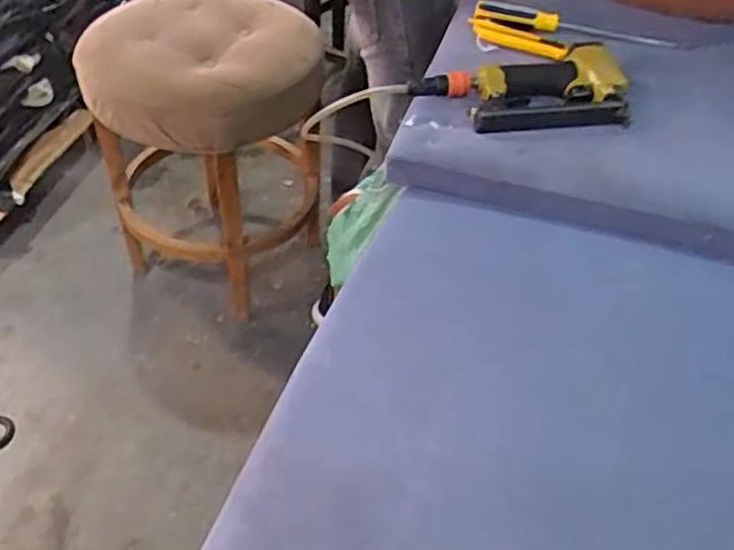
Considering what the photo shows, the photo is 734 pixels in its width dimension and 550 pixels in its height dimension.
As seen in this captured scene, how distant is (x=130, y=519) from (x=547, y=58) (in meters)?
1.064

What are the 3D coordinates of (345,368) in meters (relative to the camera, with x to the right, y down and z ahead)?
(-0.018, 0.081, 0.627)

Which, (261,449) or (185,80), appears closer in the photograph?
(261,449)

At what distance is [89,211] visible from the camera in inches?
74.06

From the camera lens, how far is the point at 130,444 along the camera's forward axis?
1452mm

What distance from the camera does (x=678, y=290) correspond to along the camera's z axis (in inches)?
26.93

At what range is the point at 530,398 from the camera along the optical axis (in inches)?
24.22

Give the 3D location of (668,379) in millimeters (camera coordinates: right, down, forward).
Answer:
(258, 90, 622)

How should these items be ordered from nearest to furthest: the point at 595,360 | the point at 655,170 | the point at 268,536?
the point at 268,536 → the point at 595,360 → the point at 655,170

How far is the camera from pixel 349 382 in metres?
0.619

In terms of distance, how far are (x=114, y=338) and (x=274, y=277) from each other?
0.387 metres

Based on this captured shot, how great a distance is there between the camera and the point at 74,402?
1.526m

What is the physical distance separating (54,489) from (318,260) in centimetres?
73.4

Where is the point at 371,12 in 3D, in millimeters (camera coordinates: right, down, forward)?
(7, -399, 1102)

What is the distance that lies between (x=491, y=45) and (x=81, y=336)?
116.3 centimetres

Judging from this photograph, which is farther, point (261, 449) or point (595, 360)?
point (595, 360)

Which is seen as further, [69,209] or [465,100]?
[69,209]

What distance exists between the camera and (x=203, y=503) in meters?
1.330

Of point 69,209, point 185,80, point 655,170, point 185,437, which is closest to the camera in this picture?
point 655,170

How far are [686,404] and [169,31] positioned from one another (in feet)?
3.923

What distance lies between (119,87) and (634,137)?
2.920 feet

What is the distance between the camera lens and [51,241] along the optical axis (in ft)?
5.973

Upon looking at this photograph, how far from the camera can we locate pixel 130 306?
165.2 cm
